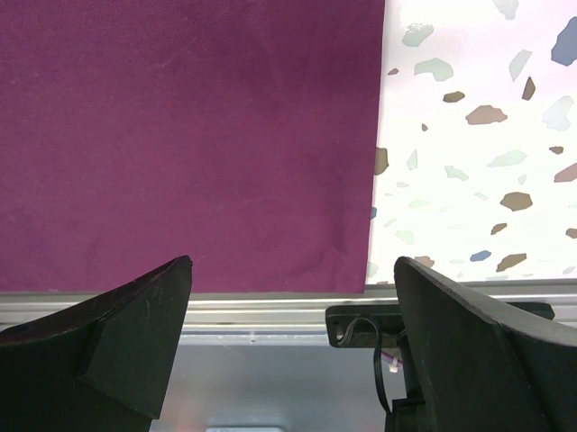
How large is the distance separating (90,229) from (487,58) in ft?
0.95

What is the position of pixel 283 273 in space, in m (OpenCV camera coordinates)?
(-0.010, 0.044, 0.302)

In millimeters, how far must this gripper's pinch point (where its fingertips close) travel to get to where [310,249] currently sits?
129

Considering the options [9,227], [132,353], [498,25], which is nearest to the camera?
[132,353]

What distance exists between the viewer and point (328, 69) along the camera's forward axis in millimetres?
176

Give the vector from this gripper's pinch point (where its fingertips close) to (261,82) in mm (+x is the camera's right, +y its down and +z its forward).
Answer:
(-16, -90, 34)

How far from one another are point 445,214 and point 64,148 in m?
0.25

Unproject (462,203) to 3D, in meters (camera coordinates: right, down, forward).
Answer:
(0.111, -0.012, 0.236)

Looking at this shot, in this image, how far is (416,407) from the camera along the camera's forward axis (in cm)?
26.9

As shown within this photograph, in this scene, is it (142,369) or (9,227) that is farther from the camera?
(9,227)

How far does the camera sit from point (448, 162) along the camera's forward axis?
0.21 meters

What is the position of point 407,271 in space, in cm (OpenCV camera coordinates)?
(4.2, 1.9, 13.2)

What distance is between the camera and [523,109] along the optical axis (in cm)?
18.6

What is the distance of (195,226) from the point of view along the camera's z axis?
0.875 ft

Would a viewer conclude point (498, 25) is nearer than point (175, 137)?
Yes

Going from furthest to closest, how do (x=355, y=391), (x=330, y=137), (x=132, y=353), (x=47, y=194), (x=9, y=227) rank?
1. (x=355, y=391)
2. (x=9, y=227)
3. (x=47, y=194)
4. (x=330, y=137)
5. (x=132, y=353)

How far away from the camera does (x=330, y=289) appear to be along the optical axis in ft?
1.03

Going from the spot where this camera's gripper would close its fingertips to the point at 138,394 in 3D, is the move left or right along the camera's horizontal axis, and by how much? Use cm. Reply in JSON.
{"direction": "left", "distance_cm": 4.3}

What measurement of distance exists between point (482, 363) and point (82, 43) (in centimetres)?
21.3

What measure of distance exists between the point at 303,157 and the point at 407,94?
0.07 meters

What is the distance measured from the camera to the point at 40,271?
32.8 cm

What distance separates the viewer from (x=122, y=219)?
26.7cm

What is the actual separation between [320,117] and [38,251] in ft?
0.90

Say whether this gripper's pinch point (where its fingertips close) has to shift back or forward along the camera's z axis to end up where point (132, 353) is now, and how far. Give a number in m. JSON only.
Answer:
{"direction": "back", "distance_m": 0.054}

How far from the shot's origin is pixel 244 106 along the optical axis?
19.4cm

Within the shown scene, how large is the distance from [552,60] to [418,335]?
0.15 metres

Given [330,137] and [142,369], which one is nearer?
[142,369]
